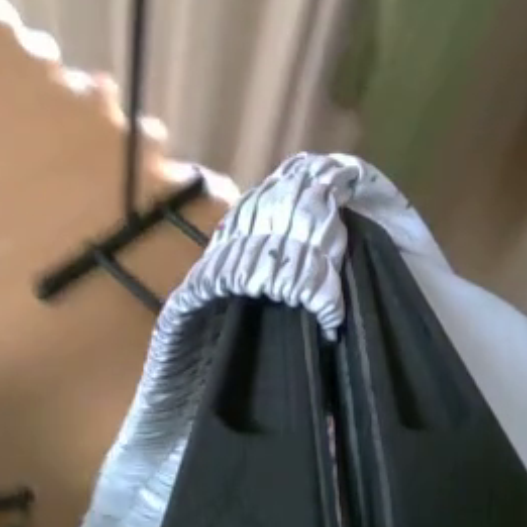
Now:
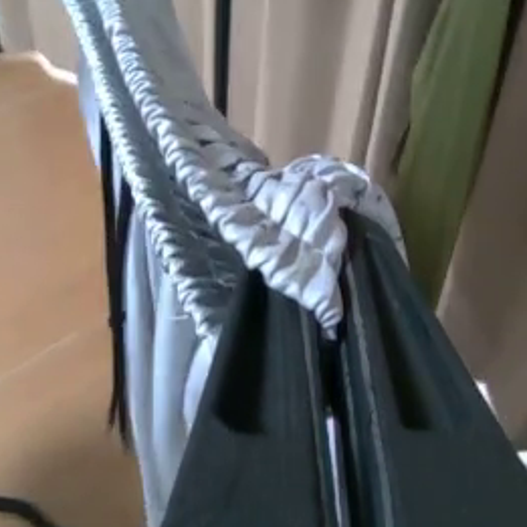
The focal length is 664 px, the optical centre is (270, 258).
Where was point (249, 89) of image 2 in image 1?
out of view
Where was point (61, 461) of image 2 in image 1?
out of view
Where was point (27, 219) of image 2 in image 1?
out of view
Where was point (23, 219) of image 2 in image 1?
out of view
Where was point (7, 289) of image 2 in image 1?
out of view
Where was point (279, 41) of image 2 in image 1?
out of view
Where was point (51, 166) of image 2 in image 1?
out of view
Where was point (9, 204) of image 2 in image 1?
out of view
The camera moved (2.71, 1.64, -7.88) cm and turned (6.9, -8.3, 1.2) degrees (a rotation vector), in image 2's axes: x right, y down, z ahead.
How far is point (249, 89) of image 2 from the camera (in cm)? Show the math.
Same point in image 1: out of view, so can't triangulate
Depth by eye ≈ 115.6 cm
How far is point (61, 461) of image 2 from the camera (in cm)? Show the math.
Same point in image 1: out of view, so can't triangulate
Depth by eye ≈ 107.2 cm
